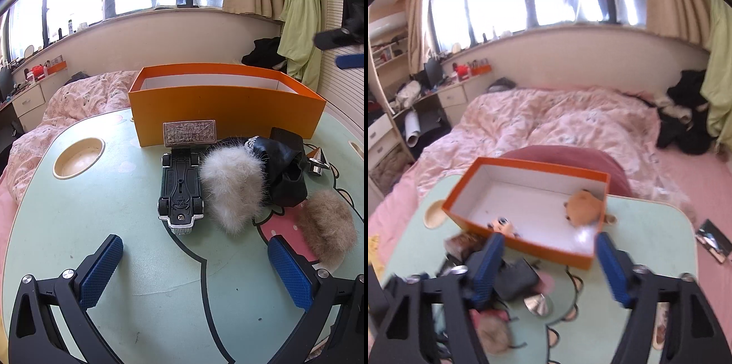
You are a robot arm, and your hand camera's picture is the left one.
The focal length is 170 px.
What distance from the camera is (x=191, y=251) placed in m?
0.109

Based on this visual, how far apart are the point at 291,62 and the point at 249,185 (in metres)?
1.143

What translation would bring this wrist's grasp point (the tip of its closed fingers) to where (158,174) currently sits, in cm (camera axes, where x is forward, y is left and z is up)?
(3.1, 3.3, 4.6)

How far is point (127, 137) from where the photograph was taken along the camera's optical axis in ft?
0.680

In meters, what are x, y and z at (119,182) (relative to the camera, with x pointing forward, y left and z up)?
(0.156, 0.060, 0.000)

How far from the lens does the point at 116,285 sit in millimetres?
93

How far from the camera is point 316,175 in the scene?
14.5cm

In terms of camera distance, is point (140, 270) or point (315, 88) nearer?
point (140, 270)

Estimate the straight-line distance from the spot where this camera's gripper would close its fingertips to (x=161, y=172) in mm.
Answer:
65

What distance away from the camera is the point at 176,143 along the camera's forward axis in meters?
0.127

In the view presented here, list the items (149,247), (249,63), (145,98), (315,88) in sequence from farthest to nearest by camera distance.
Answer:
1. (249,63)
2. (315,88)
3. (145,98)
4. (149,247)

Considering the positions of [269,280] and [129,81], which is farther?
[129,81]

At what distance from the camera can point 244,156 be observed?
0.334 ft

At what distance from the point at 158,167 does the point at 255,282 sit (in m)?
0.130

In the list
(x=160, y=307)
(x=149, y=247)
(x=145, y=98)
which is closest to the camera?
(x=160, y=307)

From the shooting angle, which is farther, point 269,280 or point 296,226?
point 296,226

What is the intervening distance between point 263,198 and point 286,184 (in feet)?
0.063

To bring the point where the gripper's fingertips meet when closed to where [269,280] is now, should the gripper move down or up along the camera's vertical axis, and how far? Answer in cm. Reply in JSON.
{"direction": "down", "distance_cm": 2.6}

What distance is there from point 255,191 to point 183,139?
6.3 centimetres

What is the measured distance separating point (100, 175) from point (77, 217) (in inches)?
2.00

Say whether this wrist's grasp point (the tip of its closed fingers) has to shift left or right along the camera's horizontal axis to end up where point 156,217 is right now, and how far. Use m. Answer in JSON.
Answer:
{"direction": "left", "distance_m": 0.029}

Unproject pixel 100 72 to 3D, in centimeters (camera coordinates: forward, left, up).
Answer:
(110.5, 69.1, 90.8)

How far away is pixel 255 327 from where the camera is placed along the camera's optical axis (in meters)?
0.069

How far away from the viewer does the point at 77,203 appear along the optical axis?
14.2 centimetres

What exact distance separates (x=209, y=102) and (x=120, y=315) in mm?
183

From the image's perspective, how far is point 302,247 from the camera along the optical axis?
10.0 centimetres

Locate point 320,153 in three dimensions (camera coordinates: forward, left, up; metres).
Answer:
(0.134, -0.140, 0.031)
